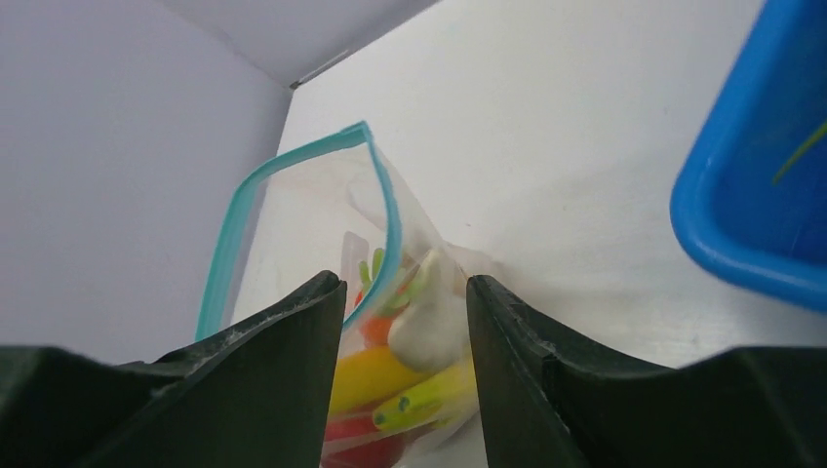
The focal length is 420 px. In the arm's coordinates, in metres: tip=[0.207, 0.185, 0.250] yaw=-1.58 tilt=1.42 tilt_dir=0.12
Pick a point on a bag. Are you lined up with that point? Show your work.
Bag: pixel (409, 394)
Spot straight below the gripper: (613, 377)
Offset right in the picture ≈ -0.102 m
Offset up in the picture ≈ -0.016 m
Picture right, in the arm's axes = (cos(yaw), sin(yaw)) = (cos(-1.58), sin(-1.58)) = (-0.009, -1.000)
Picture up, in the arm's axes = (-sin(yaw), cos(yaw)) = (1.000, -0.009)
Move = offset right × picture right + offset up × picture up = -0.102 × (-0.009, -1.000) + (-0.016) × (1.000, -0.009) = (-0.015, 0.102) m
New position = tip + move = (0.207, 0.185) + (-0.015, 0.102) = (0.192, 0.287) m
Distance to move = √((-0.015)² + 0.102²) = 0.103 m
Lined up (within 0.02 m)? 0.103 ≥ 0.02, so no
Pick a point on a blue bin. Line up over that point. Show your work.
Blue bin: pixel (748, 218)
Spot straight below the gripper: (613, 377)
Offset right in the picture ≈ 0.109 m
Offset up in the picture ≈ 0.064 m
Picture right, in the arm's axes = (cos(yaw), sin(yaw)) = (cos(-1.58), sin(-1.58)) = (-0.009, -1.000)
Picture up, in the arm's axes = (-sin(yaw), cos(yaw)) = (1.000, -0.009)
Move = offset right × picture right + offset up × picture up = 0.109 × (-0.009, -1.000) + 0.064 × (1.000, -0.009) = (0.063, -0.110) m
New position = tip + move = (0.207, 0.185) + (0.063, -0.110) = (0.270, 0.075) m
Distance to move = √(0.063² + (-0.110)²) = 0.127 m
Lined up before moving (within 0.02 m)? 0.127 ≥ 0.02, so no
